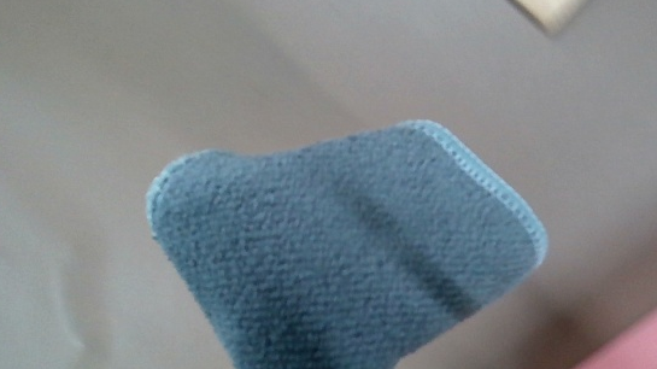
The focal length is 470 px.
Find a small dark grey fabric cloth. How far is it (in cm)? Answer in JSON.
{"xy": [332, 255], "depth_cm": 16.2}
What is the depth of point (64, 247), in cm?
59.8
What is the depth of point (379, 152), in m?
0.183
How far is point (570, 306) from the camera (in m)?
0.443
